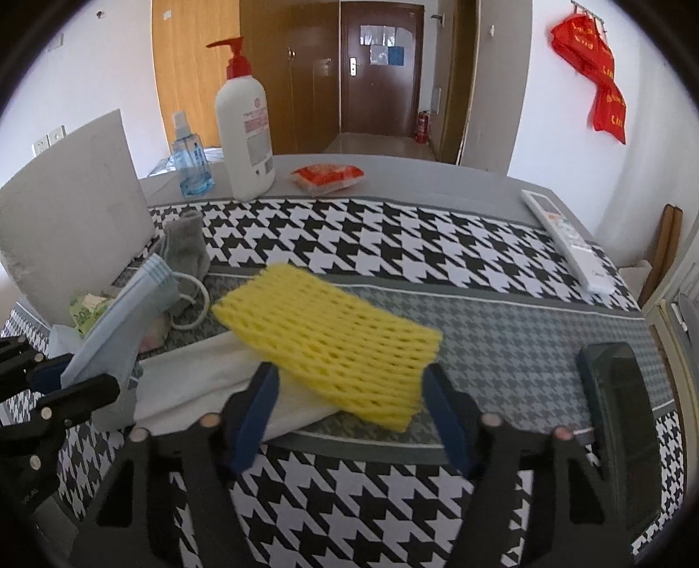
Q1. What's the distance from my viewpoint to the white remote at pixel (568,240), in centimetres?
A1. 21.1 centimetres

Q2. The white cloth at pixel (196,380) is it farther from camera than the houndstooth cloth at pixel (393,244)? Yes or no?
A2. No

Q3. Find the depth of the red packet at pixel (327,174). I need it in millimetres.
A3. 268 millimetres

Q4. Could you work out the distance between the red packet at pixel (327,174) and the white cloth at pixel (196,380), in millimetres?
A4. 237 millimetres

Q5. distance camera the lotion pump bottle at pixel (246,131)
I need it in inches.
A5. 8.8 inches

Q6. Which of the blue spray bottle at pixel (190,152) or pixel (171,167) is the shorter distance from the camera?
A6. The blue spray bottle at pixel (190,152)

